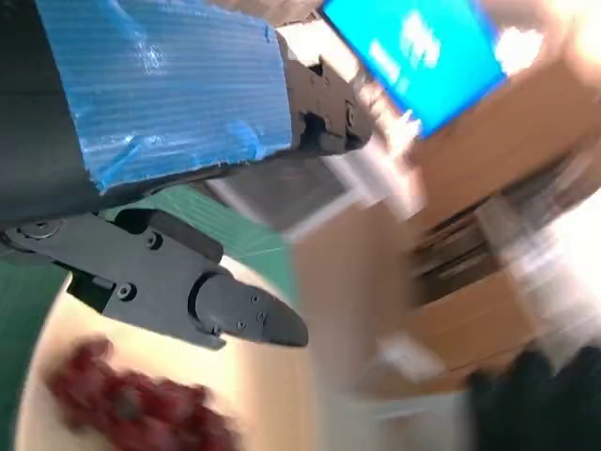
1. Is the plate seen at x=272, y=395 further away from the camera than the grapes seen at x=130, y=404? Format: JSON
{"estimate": true}
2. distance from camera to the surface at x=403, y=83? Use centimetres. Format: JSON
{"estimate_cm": 122.1}
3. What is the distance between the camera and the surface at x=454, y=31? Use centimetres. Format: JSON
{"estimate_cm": 110.6}
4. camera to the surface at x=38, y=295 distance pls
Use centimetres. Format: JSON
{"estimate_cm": 26.7}
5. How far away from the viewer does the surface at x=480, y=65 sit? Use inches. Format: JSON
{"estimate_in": 45.2}
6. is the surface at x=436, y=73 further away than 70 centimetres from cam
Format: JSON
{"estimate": true}
